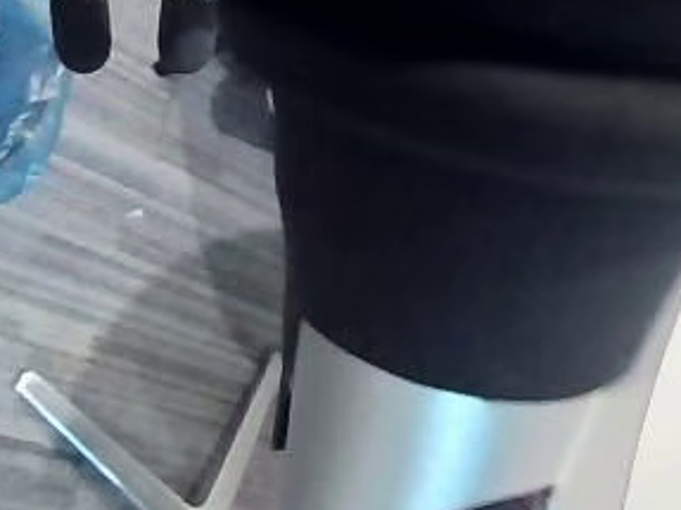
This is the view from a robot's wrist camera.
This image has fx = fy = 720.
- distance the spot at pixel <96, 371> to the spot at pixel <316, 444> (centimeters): 71
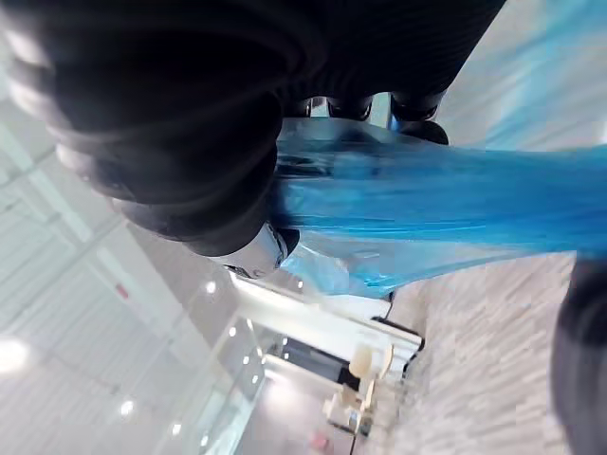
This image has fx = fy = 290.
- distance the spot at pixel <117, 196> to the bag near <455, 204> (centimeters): 10
